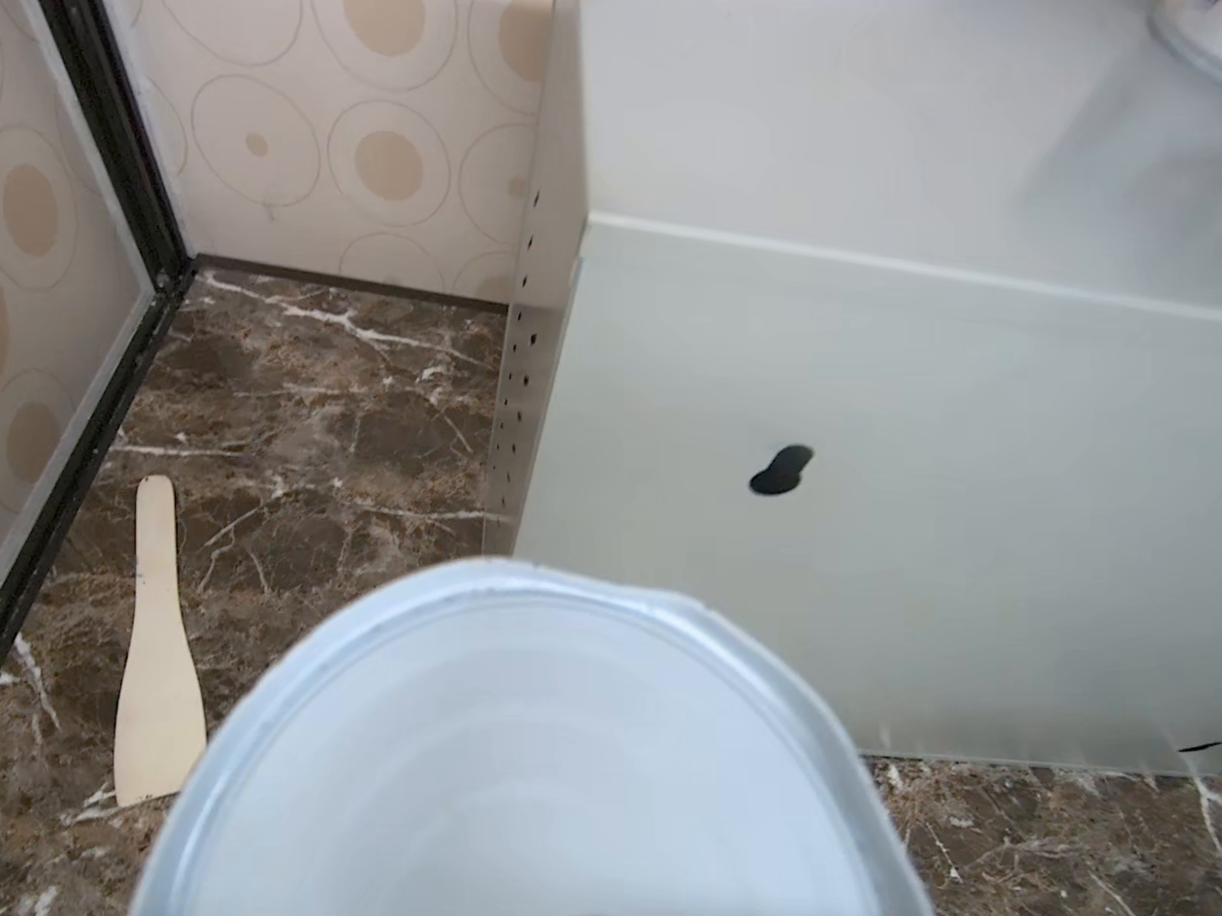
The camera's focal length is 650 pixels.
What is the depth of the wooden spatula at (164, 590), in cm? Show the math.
Physical size: about 20.5 cm
Opposite edges: (158, 796), (168, 479)
Size in the image = sqrt((168 - 158)^2 + (796 - 479)^2) = 317 px
Depth = focal length * physical size / size in the image = 650 * 20.5 / 317 = 42.0 cm
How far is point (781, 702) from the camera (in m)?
0.077
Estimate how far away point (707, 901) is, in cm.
6.8
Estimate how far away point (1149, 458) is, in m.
0.182
